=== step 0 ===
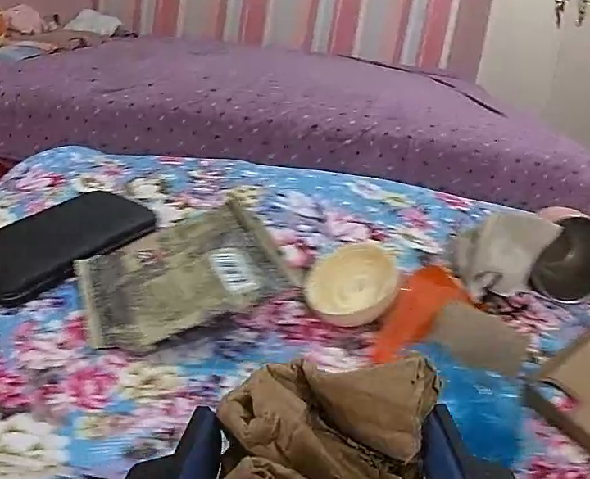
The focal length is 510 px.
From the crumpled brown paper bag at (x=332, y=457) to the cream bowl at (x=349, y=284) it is 8.7 inches.
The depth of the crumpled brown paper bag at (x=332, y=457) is 4.1 inches.
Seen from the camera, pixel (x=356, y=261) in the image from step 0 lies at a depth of 13.2 inches.
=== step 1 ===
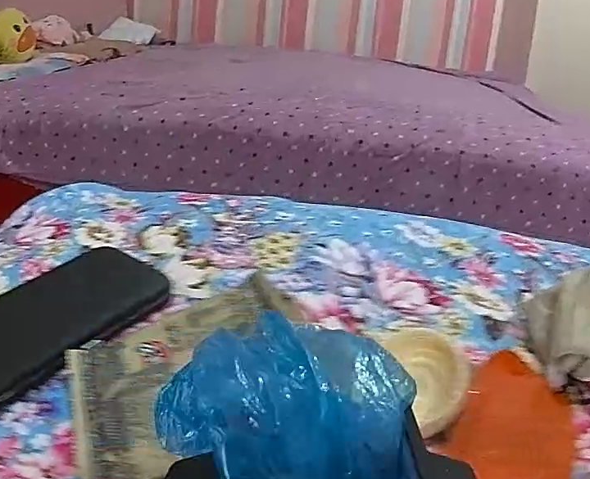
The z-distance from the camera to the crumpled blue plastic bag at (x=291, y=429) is 3.7 inches.
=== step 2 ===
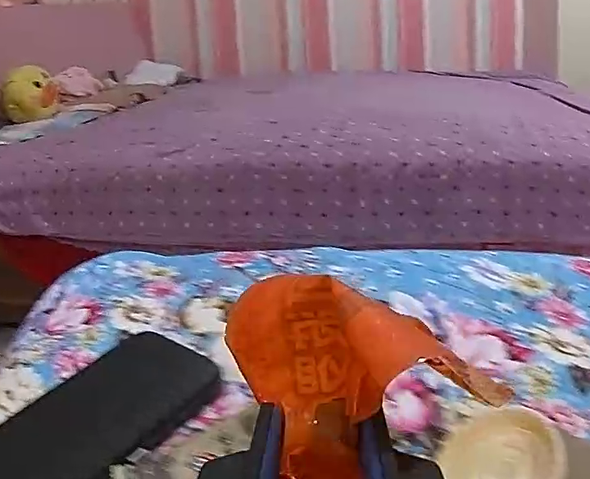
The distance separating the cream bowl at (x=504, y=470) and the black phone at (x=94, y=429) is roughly 8.2 inches.
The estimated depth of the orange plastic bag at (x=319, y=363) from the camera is 4.4 inches.
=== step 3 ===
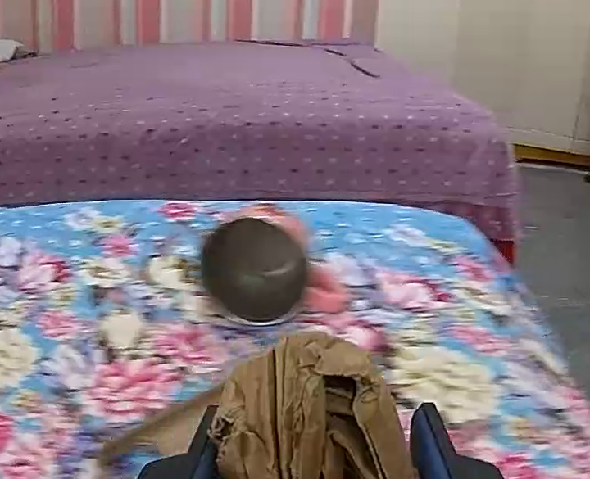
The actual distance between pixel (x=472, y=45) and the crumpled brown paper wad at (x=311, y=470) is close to 100.6 inches.
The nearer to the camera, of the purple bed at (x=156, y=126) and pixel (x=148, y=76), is the purple bed at (x=156, y=126).
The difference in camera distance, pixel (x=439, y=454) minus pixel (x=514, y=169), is -37.7 inches.
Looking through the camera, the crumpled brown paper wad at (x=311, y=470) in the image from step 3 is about 3.6 inches away.
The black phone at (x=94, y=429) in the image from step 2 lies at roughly 9.6 inches from the camera.
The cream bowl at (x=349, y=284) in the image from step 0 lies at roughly 12.7 inches from the camera.
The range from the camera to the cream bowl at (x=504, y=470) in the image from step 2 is 7.6 inches.
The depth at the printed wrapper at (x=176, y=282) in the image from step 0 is 11.5 inches.
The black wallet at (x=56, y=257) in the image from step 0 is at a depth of 12.6 inches.
